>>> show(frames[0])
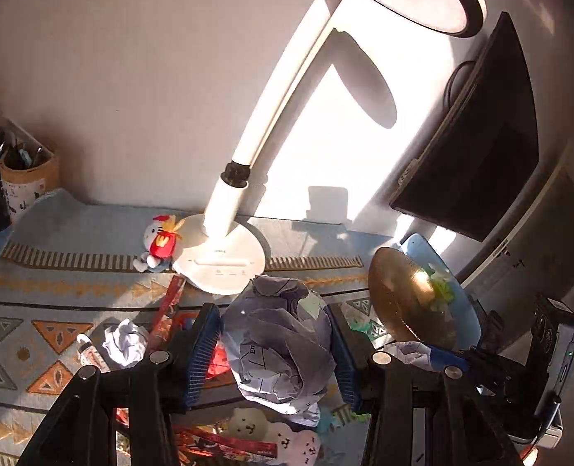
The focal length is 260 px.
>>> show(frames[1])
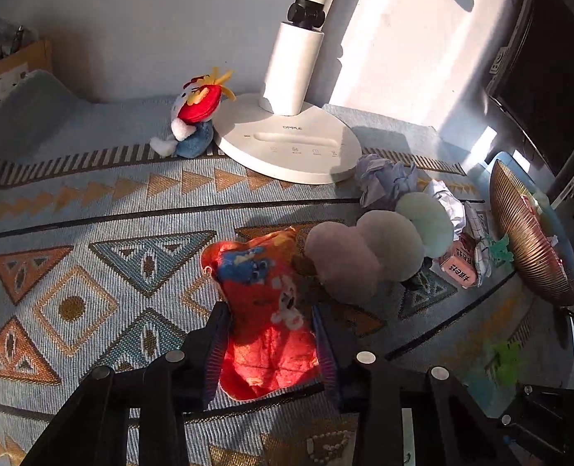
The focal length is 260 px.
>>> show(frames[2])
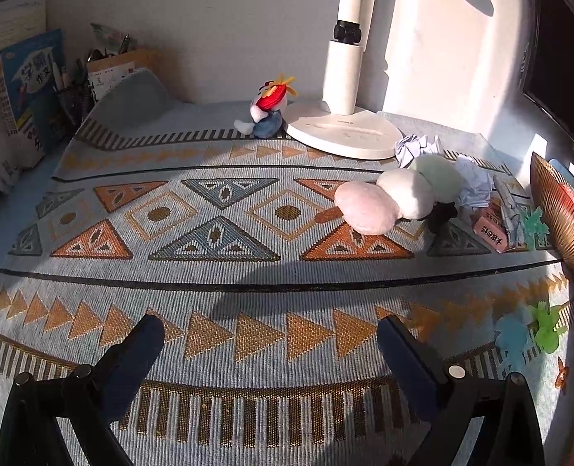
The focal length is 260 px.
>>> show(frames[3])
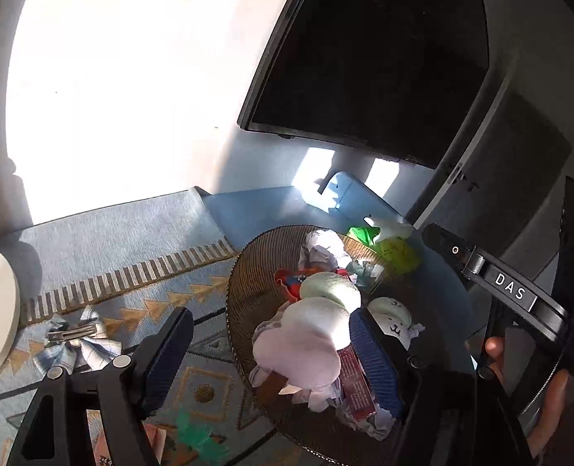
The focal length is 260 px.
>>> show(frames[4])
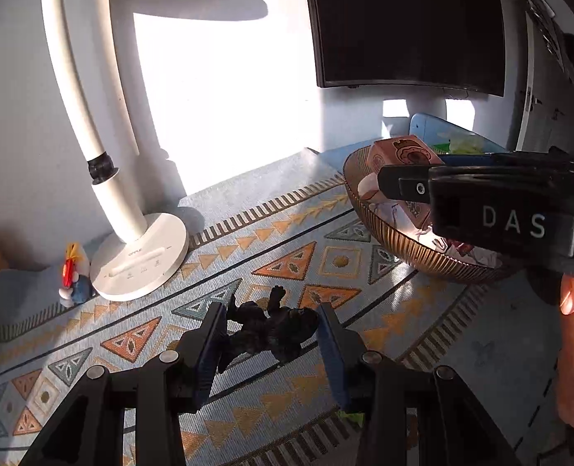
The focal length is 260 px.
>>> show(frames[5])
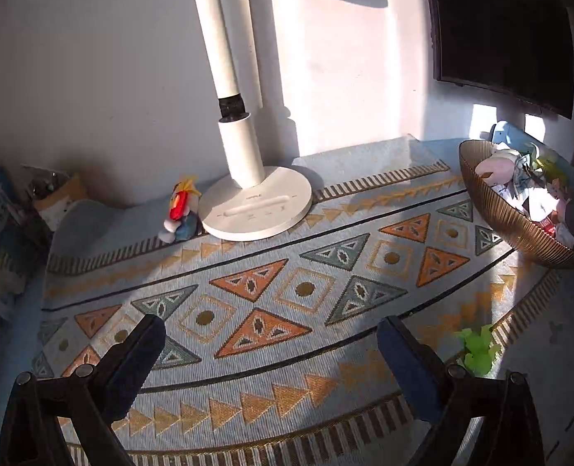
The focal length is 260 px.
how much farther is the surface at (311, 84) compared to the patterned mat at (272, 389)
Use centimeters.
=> 19.0 centimeters
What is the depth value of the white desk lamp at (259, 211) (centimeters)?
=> 31.2 centimeters
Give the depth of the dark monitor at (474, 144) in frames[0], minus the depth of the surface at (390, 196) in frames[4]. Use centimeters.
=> 30.0 centimeters
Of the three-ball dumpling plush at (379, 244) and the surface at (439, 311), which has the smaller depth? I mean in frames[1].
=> The three-ball dumpling plush at (379, 244)
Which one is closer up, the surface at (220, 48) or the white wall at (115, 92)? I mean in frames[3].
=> The white wall at (115, 92)
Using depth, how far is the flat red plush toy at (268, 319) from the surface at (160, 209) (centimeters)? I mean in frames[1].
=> 10.9 centimeters
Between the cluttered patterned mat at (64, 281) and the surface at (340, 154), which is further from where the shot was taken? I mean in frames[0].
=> The surface at (340, 154)
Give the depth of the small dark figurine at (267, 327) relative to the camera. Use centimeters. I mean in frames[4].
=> 10.8 centimeters
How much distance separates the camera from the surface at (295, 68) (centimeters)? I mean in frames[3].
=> 19.4 centimeters
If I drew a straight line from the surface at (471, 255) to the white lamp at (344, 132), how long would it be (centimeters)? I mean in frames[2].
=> 18.6 centimeters
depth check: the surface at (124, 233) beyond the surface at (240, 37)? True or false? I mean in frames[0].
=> True
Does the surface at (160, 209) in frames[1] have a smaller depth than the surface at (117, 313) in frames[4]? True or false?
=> True
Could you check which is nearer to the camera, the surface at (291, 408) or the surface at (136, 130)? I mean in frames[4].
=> The surface at (291, 408)
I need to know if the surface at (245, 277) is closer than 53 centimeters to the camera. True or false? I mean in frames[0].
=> True
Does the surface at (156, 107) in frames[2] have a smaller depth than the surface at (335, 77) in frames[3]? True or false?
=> False
